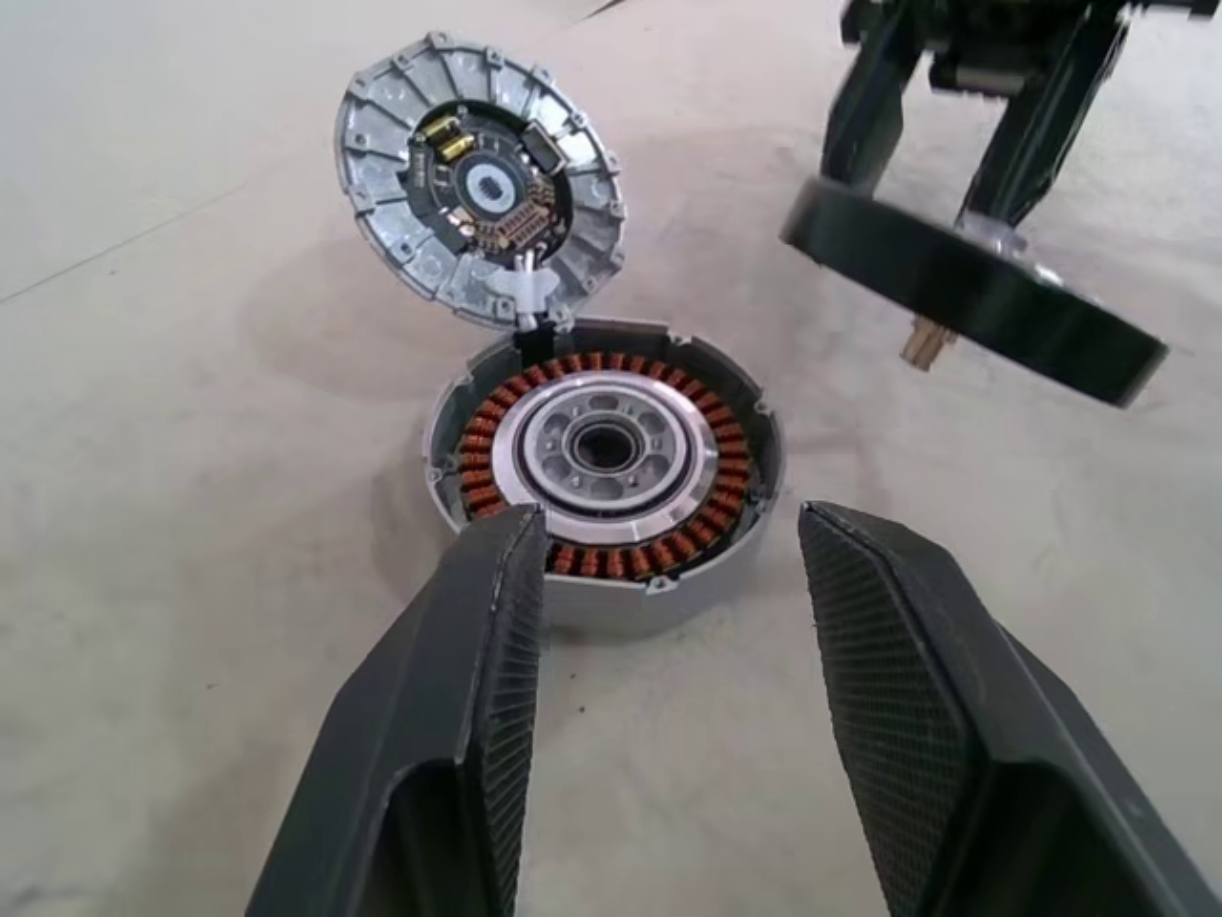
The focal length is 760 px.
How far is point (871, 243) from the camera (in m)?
0.160
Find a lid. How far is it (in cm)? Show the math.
Position in the image: (478, 180)
Edge pixels: (378, 63), (583, 302)
Span in pixels = √((583 − 378)² + (302 − 63)²) = 315 px
Real span ≈ 8.2 cm
Depth = focal length × real span ÷ span in pixels = 760 × 8.2 ÷ 315 = 19.8 cm
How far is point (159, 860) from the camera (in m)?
0.155
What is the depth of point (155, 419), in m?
0.225
